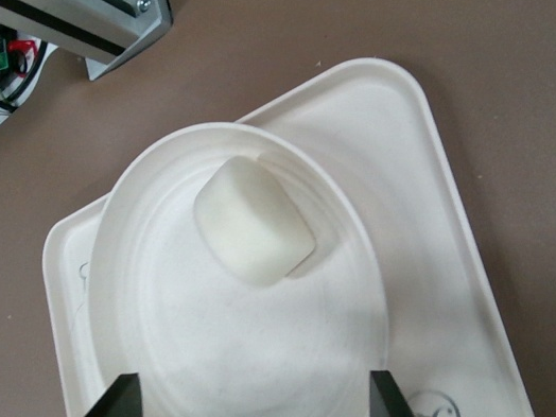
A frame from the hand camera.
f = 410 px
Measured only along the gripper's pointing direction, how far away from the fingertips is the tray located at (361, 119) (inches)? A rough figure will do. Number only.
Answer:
2
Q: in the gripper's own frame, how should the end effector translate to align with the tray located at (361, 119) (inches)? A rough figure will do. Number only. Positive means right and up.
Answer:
(2, 4)
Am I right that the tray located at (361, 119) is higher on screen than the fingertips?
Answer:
yes
